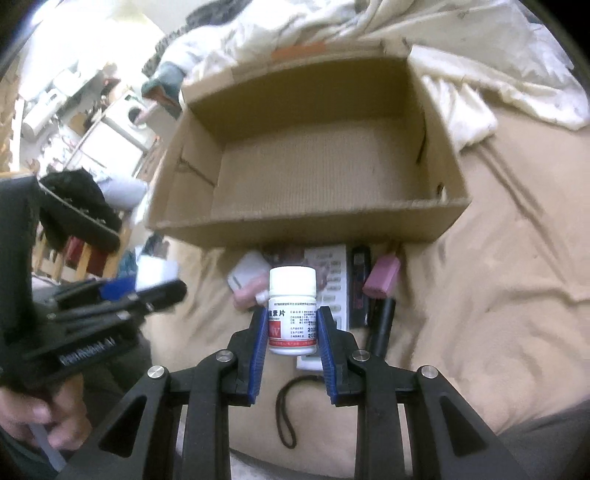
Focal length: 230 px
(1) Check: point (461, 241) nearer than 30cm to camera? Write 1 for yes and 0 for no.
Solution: 1
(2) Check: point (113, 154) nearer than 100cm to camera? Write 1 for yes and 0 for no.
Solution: 0
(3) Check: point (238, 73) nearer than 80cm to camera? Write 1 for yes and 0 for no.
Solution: 1
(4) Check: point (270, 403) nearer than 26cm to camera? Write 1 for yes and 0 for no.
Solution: 1
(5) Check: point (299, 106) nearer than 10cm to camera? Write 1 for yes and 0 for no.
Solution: 0
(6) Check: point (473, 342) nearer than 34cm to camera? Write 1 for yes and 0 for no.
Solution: 1
